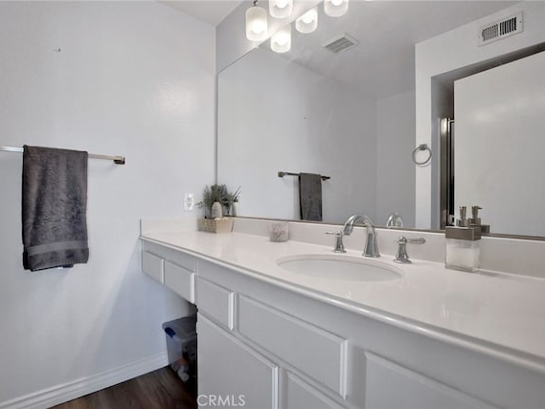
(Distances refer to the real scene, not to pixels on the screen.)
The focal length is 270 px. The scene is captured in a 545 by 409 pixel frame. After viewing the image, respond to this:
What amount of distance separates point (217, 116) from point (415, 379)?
1.87m

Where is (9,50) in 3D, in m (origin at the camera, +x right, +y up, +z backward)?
(-1.24, 0.73, -1.26)

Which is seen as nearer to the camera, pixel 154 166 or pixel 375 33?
pixel 375 33

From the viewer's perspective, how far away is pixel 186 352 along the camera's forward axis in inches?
62.1

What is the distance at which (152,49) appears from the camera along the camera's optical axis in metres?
1.69

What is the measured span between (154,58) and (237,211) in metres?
1.09

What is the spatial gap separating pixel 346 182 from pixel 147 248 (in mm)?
1174

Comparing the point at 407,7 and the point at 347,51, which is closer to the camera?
the point at 407,7

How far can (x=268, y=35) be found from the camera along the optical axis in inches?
63.9

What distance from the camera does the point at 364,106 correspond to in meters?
1.19

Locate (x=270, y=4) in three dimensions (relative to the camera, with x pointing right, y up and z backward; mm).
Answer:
(-11, 1098, -1500)

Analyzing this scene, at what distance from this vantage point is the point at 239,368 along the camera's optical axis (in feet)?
2.90

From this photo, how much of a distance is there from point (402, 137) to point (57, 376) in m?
1.99

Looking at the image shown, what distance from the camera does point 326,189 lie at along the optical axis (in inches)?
52.9

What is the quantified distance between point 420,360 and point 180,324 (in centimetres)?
158

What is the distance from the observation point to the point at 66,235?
4.33ft

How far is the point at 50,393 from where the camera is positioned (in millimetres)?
1354

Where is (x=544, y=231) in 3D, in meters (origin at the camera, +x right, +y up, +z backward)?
(0.73, -0.07, -0.75)

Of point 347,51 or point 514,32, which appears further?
point 347,51

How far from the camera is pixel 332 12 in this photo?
1.30 m

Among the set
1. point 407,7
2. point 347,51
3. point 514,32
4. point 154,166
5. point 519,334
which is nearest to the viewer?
point 519,334

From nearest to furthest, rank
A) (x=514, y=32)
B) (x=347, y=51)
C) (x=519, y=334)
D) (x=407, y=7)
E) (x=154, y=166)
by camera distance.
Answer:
1. (x=519, y=334)
2. (x=514, y=32)
3. (x=407, y=7)
4. (x=347, y=51)
5. (x=154, y=166)

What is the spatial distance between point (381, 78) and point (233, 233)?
1.18 metres
